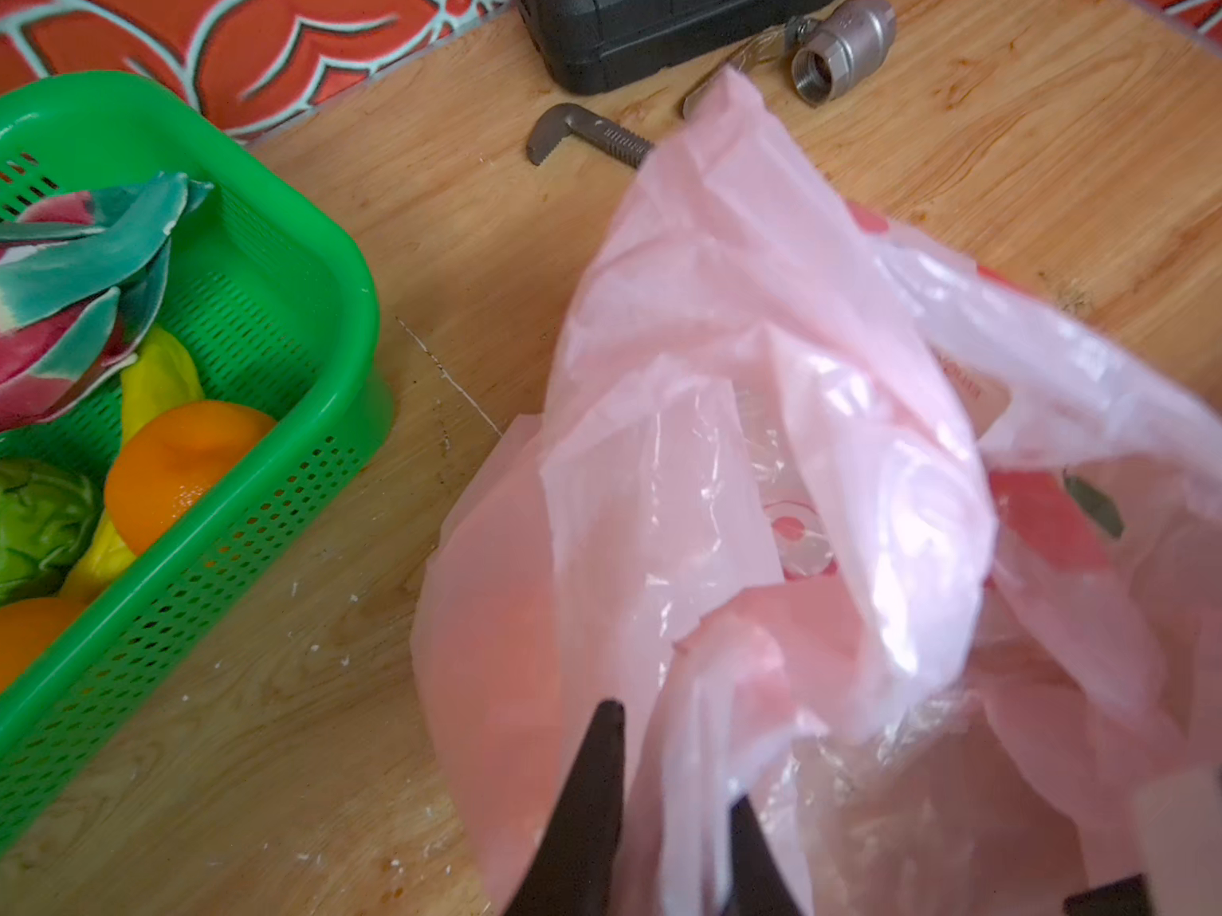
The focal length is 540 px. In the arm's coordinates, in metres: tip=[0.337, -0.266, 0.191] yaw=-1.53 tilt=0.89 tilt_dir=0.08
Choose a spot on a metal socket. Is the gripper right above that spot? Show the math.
Metal socket: pixel (841, 53)
Spot straight below the gripper: (644, 730)
Offset right in the image ~ 0.123 m
Offset up in the image ~ 0.349 m
Image right, in the arm's axes = (cos(yaw), sin(yaw)) = (cos(-1.53), sin(-1.53)) = (0.041, -0.999)
Image up, in the arm's axes = (-sin(yaw), cos(yaw)) = (0.999, 0.041)
Move = offset right * image right + offset up * image up = 0.123 * (0.041, -0.999) + 0.349 * (0.999, 0.041) = (0.354, -0.109) m
New position = tip + move = (0.337, -0.266) + (0.354, -0.109) = (0.691, -0.375) m
Distance to move = sqrt(0.354**2 + (-0.109)**2) = 0.370 m
Lined up (within 0.02 m)? 0.370 >= 0.02, so no
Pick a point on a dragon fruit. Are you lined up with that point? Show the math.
Dragon fruit: pixel (12, 309)
Spot straight below the gripper: (644, 730)
Offset right in the image ~ -0.272 m
Offset up in the image ~ 0.143 m
Image right, in the arm's axes = (cos(yaw), sin(yaw)) = (cos(-1.53), sin(-1.53)) = (0.041, -0.999)
Image up, in the arm's axes = (-sin(yaw), cos(yaw)) = (0.999, 0.041)
Move = offset right * image right + offset up * image up = -0.272 * (0.041, -0.999) + 0.143 * (0.999, 0.041) = (0.132, 0.278) m
New position = tip + move = (0.337, -0.266) + (0.132, 0.278) = (0.469, 0.012) m
Distance to move = sqrt(0.132**2 + 0.278**2) = 0.308 m
Lined up (within 0.02 m)? 0.308 >= 0.02, so no
